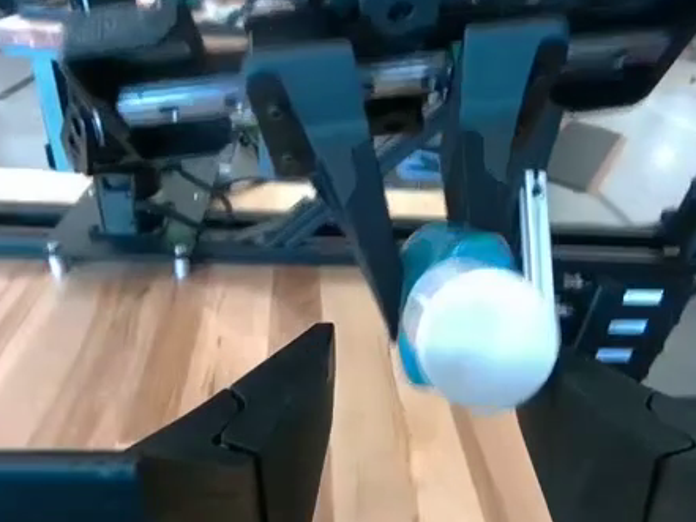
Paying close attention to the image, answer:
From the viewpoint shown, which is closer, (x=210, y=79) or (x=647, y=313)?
(x=210, y=79)

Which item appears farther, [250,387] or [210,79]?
[210,79]

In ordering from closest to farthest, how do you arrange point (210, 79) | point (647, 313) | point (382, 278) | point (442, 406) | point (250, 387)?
point (250, 387), point (382, 278), point (210, 79), point (442, 406), point (647, 313)

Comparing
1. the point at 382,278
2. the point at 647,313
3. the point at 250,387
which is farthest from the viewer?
the point at 647,313

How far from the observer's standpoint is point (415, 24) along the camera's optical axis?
0.494 ft

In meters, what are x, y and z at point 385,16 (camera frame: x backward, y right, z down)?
(-0.149, 0.011, -0.071)

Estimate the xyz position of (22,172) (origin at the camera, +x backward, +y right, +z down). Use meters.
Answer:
(-0.574, -0.355, -0.096)

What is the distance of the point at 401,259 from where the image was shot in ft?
0.437

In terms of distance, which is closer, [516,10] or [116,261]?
[516,10]

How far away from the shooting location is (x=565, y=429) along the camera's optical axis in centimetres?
7.7

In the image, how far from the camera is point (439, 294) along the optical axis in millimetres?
82

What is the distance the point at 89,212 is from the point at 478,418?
15.62 inches

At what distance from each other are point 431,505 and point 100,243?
350 mm

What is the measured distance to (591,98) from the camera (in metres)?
0.183

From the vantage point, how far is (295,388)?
76 millimetres

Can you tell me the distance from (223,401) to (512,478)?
297 mm

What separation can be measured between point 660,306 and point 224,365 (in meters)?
0.485

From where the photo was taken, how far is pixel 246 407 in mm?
70

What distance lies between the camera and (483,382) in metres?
0.082

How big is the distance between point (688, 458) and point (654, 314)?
23.82 inches

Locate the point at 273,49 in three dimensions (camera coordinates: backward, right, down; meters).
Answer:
(-0.133, -0.019, -0.054)

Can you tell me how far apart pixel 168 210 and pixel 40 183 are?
0.596ft

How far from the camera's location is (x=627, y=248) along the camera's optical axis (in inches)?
22.11
